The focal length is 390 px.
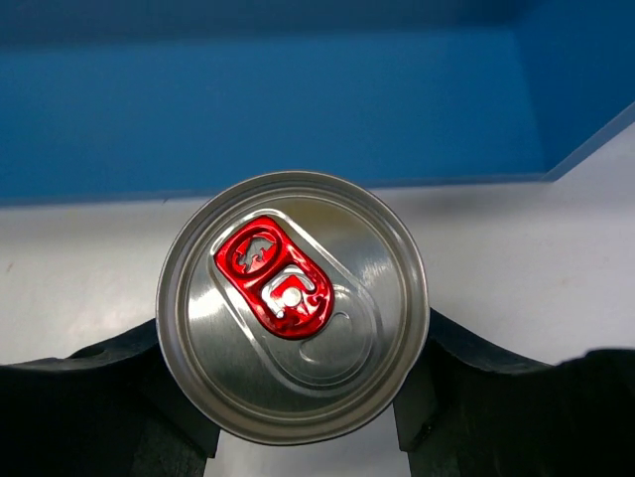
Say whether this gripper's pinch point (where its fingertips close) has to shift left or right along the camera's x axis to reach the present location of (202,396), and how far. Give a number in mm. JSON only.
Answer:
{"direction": "left", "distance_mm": 19}

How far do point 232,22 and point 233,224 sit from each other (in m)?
0.23

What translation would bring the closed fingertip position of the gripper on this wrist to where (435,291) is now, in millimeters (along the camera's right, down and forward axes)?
(66, 12, 68)

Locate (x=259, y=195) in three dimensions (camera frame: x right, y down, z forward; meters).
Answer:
(-0.014, -0.008, 0.080)

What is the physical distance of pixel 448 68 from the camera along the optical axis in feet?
0.81

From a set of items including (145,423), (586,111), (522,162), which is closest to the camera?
(145,423)

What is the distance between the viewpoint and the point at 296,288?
0.252 feet

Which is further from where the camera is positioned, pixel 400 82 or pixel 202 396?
pixel 400 82

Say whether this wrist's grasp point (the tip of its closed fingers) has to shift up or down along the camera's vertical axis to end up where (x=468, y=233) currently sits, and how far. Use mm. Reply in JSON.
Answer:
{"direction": "up", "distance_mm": 20}

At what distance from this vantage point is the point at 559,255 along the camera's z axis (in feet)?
0.73

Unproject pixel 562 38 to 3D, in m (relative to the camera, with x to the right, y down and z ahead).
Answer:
(0.134, -0.112, 0.218)

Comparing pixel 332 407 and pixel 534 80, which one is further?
pixel 534 80

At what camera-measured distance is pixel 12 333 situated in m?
0.21

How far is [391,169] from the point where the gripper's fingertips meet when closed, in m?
0.11

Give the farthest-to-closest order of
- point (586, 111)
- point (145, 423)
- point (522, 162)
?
point (522, 162) > point (586, 111) > point (145, 423)

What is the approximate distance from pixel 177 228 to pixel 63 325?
0.08 metres

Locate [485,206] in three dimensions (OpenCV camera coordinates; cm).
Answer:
(9.5, -1.8, 23.2)

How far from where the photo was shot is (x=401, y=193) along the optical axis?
0.768ft

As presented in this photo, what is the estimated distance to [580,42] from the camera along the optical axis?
0.670 feet

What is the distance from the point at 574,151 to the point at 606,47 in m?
0.05

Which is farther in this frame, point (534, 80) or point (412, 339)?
point (534, 80)

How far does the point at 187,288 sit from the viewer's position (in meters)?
0.08

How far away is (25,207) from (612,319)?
34.4cm

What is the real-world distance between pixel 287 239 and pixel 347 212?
0.045 ft

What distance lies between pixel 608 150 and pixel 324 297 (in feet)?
0.83

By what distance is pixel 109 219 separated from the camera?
22.8cm

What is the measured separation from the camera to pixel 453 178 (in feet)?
0.75
